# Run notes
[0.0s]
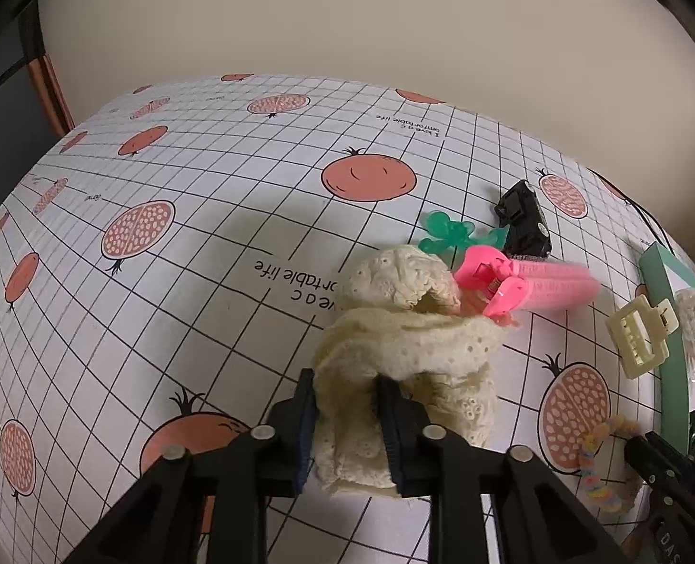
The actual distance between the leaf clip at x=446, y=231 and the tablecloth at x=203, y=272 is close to 146 millimeters.
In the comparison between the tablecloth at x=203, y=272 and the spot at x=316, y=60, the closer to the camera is the tablecloth at x=203, y=272.
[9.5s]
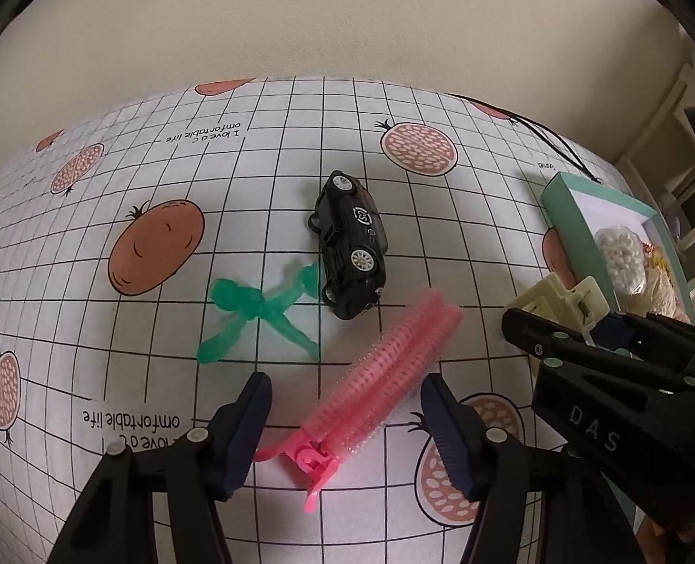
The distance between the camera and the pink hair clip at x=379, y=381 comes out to 106 millimeters.
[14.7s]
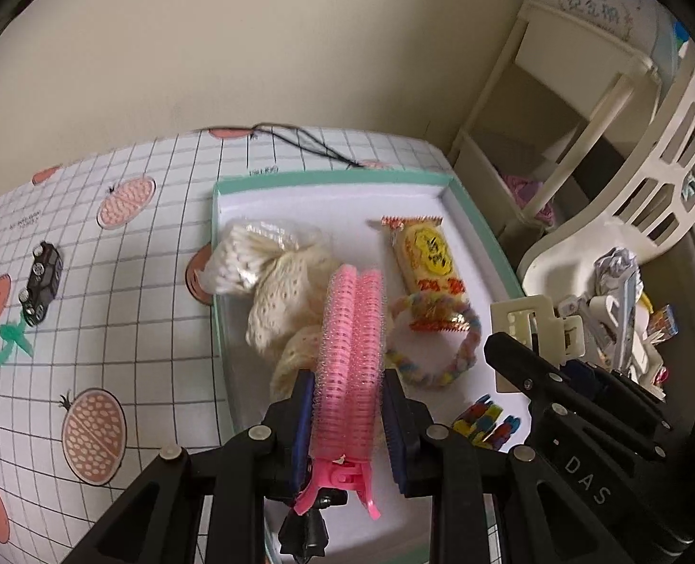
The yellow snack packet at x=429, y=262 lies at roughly 210 millimeters from the camera.
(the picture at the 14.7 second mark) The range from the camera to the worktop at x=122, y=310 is 169 millimeters.
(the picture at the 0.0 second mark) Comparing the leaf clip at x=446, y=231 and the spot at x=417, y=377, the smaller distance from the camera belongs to the spot at x=417, y=377.
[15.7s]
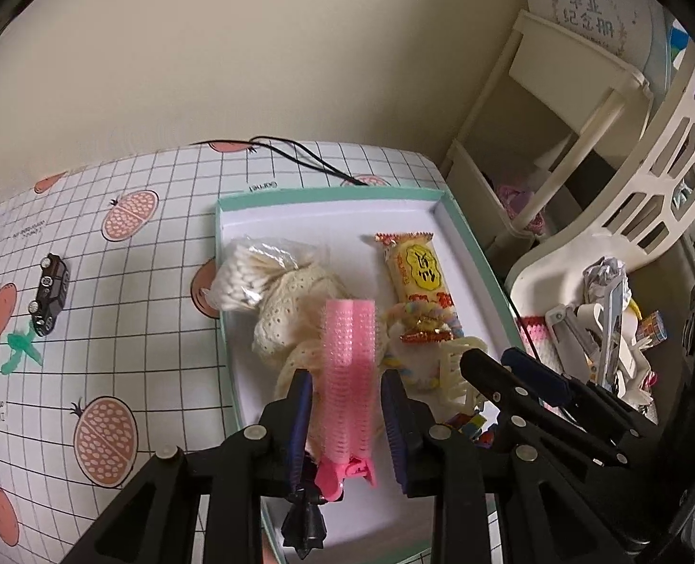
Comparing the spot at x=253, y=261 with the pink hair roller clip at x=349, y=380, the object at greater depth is the spot at x=253, y=261.
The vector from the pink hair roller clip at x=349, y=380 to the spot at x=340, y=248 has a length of 148 millimeters.
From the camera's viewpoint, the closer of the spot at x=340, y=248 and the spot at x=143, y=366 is the spot at x=143, y=366.
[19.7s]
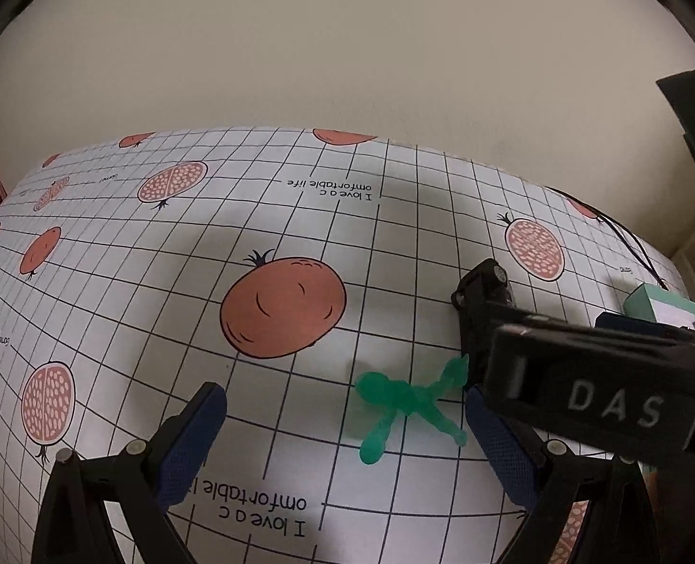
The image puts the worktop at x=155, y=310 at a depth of 148 millimeters.
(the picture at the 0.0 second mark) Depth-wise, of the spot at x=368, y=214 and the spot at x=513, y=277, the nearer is the spot at x=513, y=277.
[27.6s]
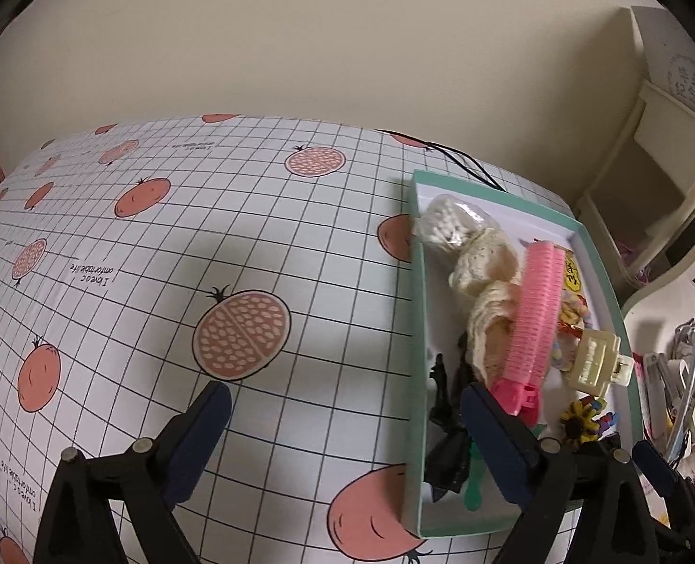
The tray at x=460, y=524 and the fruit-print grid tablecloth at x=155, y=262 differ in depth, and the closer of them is the tray.
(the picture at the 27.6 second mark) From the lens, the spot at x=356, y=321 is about 199 millimeters away.
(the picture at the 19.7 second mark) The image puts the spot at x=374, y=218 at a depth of 202 millimeters.
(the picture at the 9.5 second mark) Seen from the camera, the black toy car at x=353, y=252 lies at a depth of 116 millimeters.
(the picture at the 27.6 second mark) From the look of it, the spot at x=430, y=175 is 267 millimeters from the camera.
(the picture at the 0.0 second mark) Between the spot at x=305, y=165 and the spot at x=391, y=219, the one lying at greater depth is the spot at x=305, y=165.
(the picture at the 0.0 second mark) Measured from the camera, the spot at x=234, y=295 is 150 millimeters away.
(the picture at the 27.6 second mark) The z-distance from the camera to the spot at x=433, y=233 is 190 millimeters.
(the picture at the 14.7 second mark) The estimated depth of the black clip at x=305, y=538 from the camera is 104 millimeters.
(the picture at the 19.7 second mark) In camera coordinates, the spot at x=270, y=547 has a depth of 84 millimeters.
